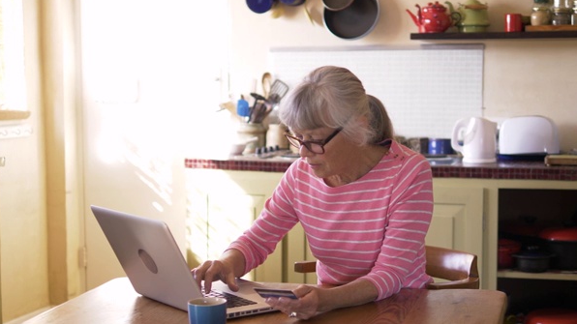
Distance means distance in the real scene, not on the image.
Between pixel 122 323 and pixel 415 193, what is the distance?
0.75 m

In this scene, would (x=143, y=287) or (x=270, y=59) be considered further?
(x=270, y=59)

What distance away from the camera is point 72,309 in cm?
184

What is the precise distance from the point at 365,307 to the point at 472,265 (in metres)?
0.54

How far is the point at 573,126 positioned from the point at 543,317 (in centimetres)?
94

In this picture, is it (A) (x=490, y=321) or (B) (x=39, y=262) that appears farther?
(B) (x=39, y=262)

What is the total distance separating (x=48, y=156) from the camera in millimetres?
4301

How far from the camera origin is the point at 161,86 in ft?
14.2

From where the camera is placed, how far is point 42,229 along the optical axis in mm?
4286

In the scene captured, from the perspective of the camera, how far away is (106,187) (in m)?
4.45

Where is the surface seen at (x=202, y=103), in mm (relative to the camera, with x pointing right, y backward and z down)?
(-442, -4301, -299)

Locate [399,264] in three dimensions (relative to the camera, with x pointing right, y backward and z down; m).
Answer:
(0.26, -1.94, 0.24)

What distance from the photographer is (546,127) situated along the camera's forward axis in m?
3.75

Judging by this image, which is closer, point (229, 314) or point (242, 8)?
point (229, 314)

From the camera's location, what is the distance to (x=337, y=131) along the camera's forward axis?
80.8 inches

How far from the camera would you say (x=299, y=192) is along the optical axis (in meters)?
2.20

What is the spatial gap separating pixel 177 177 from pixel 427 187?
2492 millimetres

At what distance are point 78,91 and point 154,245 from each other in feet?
9.34

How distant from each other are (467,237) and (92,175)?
2.06 meters

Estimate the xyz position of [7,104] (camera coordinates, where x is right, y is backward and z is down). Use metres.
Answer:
(-1.35, -4.02, -0.27)

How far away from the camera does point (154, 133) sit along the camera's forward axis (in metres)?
4.37
